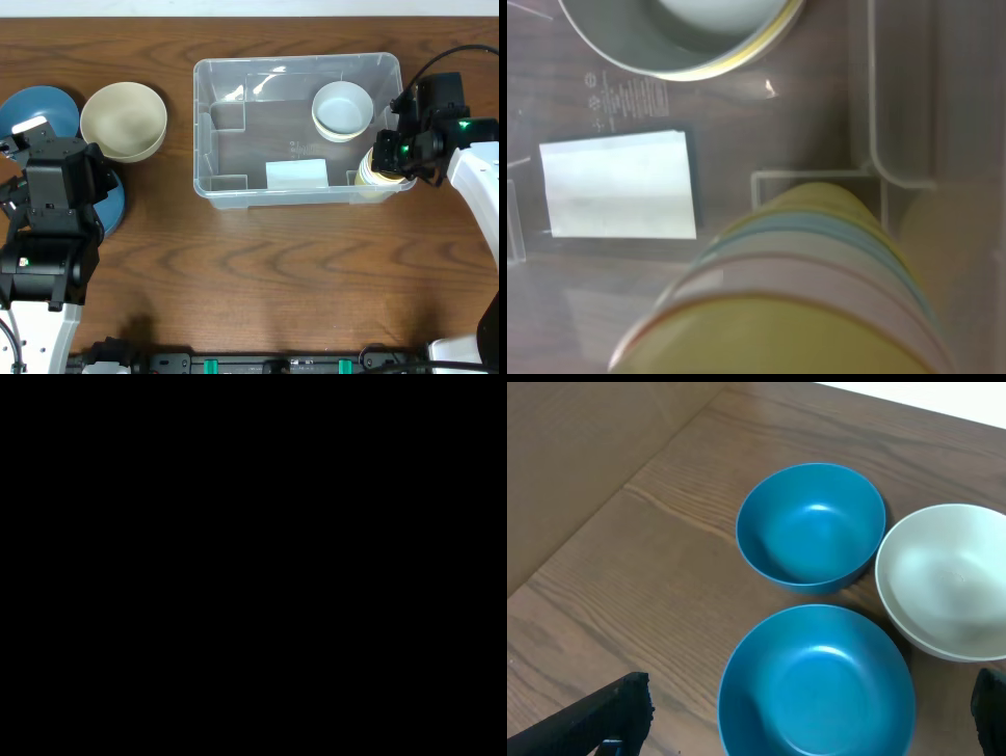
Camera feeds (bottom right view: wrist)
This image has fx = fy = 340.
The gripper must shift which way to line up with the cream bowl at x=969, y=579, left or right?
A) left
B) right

B

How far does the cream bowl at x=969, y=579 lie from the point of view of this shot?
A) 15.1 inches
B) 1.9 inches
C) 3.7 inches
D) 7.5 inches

A

